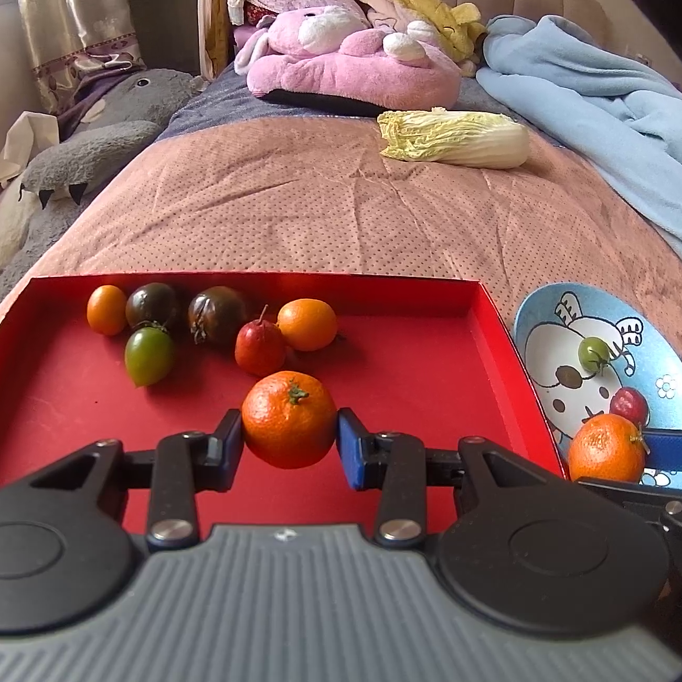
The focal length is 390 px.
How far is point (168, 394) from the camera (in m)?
0.22
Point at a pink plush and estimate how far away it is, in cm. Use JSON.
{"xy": [320, 51], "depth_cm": 52.6}
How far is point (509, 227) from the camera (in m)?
0.35
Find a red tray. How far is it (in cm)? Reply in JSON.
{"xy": [425, 361], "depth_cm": 23.9}
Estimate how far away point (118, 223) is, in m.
0.34
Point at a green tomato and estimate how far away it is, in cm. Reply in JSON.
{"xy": [148, 353], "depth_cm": 21.0}
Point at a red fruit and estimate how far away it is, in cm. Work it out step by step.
Position in the image: (259, 344)
Edges: (235, 359), (280, 332)
Span in the image = sqrt((280 - 235)^2 + (359 - 332)^2) = 52 px
Physical span: about 3.0 cm
Distance = focal length * physical span / span in the image = 390 * 3.0 / 52 = 22.5 cm
